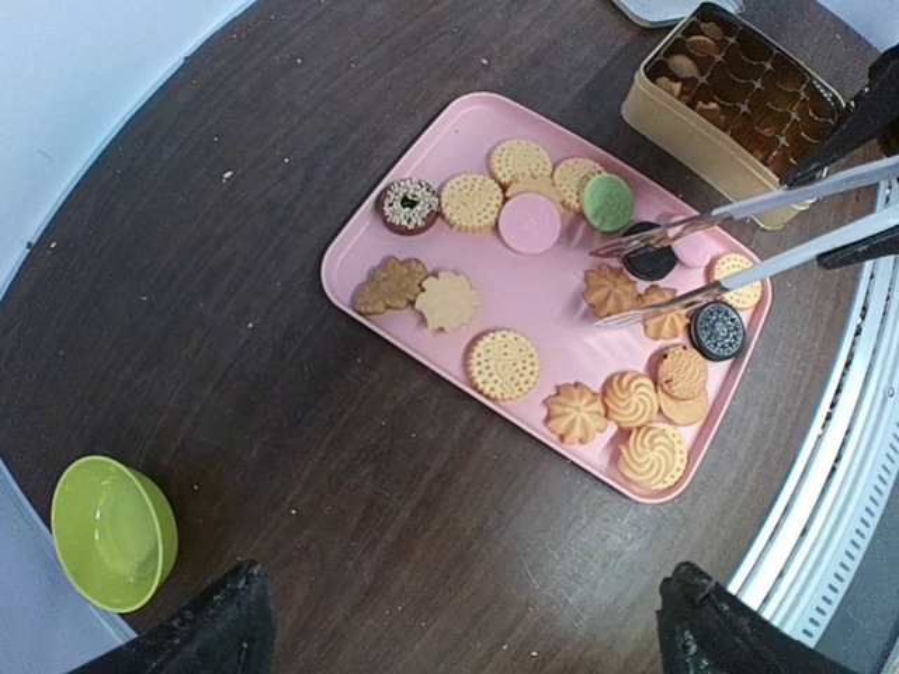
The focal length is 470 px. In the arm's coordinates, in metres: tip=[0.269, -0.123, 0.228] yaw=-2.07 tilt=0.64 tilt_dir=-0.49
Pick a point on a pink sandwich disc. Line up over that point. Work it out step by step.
Pink sandwich disc: at (528, 218)
Spot straight below the gripper: (469, 501)
Gap right in the image ≈ 0.042 m
Gap up in the image ≈ 0.196 m
Image right, in the arm's axes = (cos(yaw), sin(yaw)) = (cos(-2.07), sin(-2.07)) = (-0.479, -0.878)
Image up, in the arm's axes = (-sin(yaw), cos(yaw)) = (0.878, -0.479)
Move = gap right × image right + gap up × image up = 0.042 × (-0.479, -0.878) + 0.196 × (0.878, -0.479) = (0.152, -0.131) m
Target = tip + move = (0.269, -0.123) + (0.152, -0.131) = (0.421, -0.254) m
Length of the move = √(0.152² + (-0.131)²) = 0.201 m
Lined up to begin with (within 0.02 m)? 0.201 ≥ 0.02, so no
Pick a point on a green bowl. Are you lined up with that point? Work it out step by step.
Green bowl: at (110, 516)
Spot straight below the gripper: (469, 501)
Gap right in the image ≈ -0.281 m
Gap up in the image ≈ -0.035 m
Image right, in the arm's axes = (cos(yaw), sin(yaw)) = (cos(-2.07), sin(-2.07)) = (-0.479, -0.878)
Image up, in the arm's axes = (-sin(yaw), cos(yaw)) = (0.878, -0.479)
Move = gap right × image right + gap up × image up = -0.281 × (-0.479, -0.878) + (-0.035) × (0.878, -0.479) = (0.104, 0.263) m
Target = tip + move = (0.269, -0.123) + (0.104, 0.263) = (0.373, 0.140) m
Length of the move = √(0.104² + 0.263²) = 0.283 m
Lined up (within 0.02 m)? 0.283 ≥ 0.02, so no
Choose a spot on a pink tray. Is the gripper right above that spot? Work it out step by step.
Pink tray: at (528, 291)
Spot straight below the gripper: (469, 501)
Gap right in the image ≈ 0.041 m
Gap up in the image ≈ 0.146 m
Image right, in the arm's axes = (cos(yaw), sin(yaw)) = (cos(-2.07), sin(-2.07)) = (-0.479, -0.878)
Image up, in the arm's axes = (-sin(yaw), cos(yaw)) = (0.878, -0.479)
Move = gap right × image right + gap up × image up = 0.041 × (-0.479, -0.878) + 0.146 × (0.878, -0.479) = (0.109, -0.106) m
Target = tip + move = (0.269, -0.123) + (0.109, -0.106) = (0.378, -0.229) m
Length of the move = √(0.109² + (-0.106)²) = 0.152 m
Lined up (within 0.02 m)? 0.152 ≥ 0.02, so no
